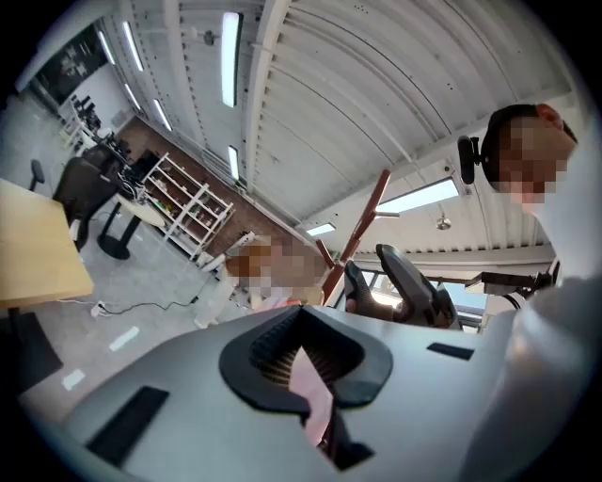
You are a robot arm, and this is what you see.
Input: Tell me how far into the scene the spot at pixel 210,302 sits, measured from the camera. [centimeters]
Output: About 149 cm.
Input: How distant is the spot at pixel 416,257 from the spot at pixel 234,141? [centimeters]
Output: approx 461 cm
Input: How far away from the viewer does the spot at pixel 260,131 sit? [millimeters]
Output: Roughly 2072 mm from the viewpoint.
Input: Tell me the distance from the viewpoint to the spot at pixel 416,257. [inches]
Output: Close to 98 in.
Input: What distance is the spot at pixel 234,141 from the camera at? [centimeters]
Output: About 262 cm from the camera.
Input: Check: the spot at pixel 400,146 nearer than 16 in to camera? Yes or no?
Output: No
